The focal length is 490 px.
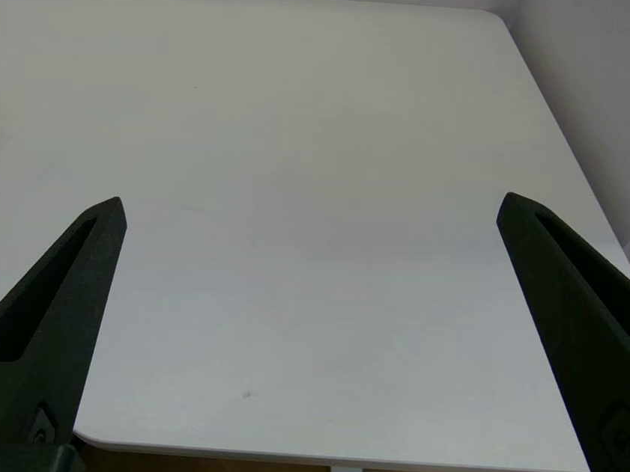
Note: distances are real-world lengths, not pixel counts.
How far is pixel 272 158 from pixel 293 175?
2.9 centimetres

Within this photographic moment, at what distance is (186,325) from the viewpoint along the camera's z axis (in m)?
0.33

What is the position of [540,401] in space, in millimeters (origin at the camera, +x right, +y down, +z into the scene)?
(142, 105, 322)

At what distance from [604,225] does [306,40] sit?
39.3 cm

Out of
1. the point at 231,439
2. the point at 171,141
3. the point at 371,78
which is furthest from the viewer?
the point at 371,78

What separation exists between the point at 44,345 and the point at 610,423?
0.09 m

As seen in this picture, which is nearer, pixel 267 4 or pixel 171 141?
pixel 171 141

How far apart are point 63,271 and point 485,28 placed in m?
0.72

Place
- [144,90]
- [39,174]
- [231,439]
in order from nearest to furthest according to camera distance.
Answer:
[231,439] < [39,174] < [144,90]

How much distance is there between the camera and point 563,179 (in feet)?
1.57

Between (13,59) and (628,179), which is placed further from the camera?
(13,59)

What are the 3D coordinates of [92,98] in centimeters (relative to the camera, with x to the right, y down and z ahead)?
(-23.6, -14.6, 48.8)

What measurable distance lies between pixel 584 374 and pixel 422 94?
0.50 metres

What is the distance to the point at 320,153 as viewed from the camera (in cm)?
46.5

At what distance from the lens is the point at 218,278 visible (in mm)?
355

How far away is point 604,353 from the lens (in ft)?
0.28

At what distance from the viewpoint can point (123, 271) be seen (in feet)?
1.14

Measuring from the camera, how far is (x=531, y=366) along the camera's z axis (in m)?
0.34

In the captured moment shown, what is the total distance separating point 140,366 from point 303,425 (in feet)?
0.36

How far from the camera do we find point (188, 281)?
0.35 meters

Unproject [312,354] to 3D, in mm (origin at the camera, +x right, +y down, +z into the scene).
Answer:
(-3, 79, 323)

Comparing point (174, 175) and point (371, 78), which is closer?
point (174, 175)

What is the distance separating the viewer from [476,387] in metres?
0.32
